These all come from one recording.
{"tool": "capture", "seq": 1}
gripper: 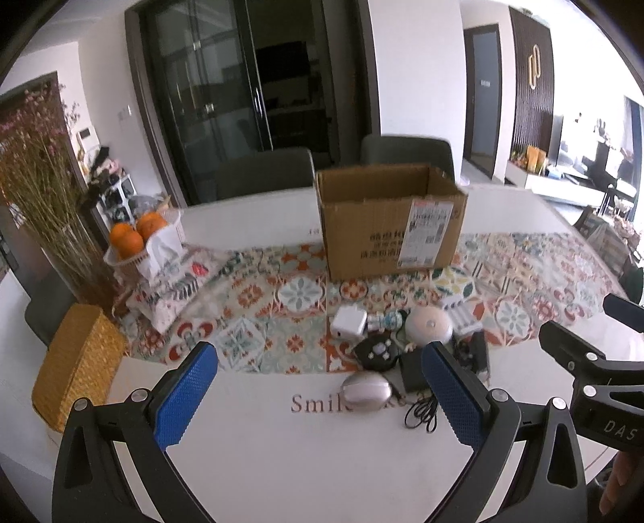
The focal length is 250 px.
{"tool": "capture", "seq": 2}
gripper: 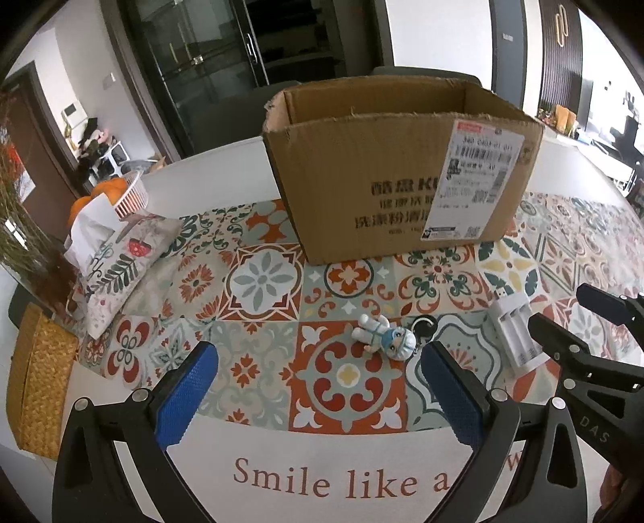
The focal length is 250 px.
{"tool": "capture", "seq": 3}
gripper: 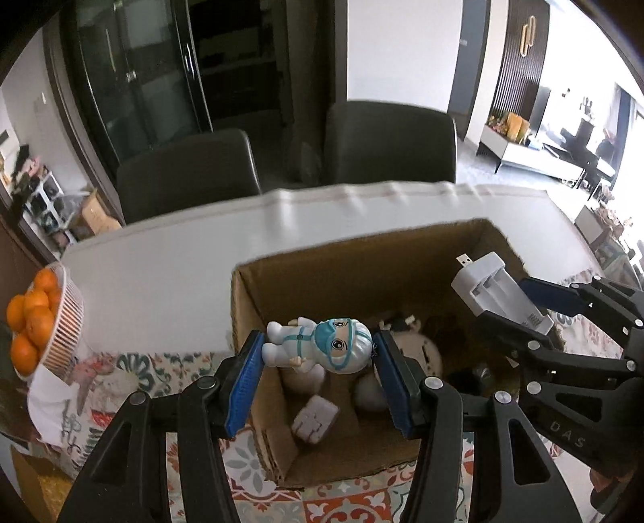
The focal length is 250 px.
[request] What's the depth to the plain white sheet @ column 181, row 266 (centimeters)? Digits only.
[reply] 37
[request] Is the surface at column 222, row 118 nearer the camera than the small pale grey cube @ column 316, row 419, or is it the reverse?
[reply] small pale grey cube @ column 316, row 419
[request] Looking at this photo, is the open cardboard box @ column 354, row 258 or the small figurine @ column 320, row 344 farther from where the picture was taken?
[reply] open cardboard box
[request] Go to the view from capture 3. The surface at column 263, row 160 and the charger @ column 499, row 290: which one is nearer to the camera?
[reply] charger @ column 499, row 290
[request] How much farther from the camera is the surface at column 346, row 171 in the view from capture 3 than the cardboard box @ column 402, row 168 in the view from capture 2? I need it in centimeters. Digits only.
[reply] 45
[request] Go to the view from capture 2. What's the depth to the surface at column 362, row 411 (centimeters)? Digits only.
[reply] 17
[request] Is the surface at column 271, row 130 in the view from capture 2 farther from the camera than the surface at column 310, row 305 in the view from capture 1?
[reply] No
